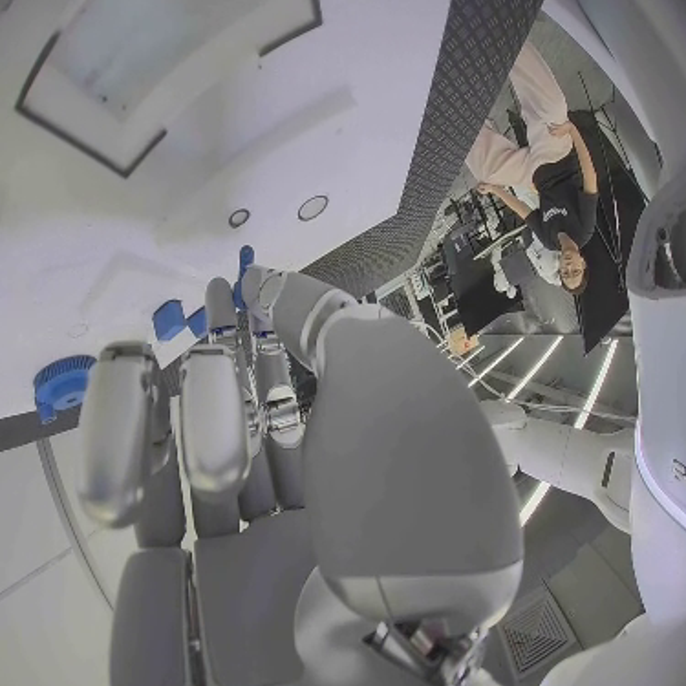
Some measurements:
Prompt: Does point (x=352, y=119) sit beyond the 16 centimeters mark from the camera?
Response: no

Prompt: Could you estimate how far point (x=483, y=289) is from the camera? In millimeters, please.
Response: around 2719 millimeters

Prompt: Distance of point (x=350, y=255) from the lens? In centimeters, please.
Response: around 29.7 centimeters

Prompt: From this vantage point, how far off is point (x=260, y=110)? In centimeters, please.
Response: around 7.4 centimeters

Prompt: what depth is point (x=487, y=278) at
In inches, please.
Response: around 106.1 inches

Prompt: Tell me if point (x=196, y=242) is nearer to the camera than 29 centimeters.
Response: yes

